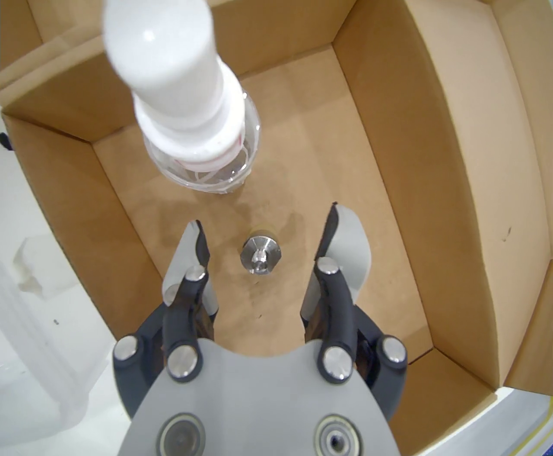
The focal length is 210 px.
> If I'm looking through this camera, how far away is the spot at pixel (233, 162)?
70 mm
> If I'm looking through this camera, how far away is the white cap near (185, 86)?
34 mm
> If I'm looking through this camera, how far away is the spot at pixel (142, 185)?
154 mm
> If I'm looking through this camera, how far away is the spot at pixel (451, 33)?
118 mm
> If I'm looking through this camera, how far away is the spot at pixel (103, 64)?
94 mm
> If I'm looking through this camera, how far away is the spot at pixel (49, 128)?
112 mm
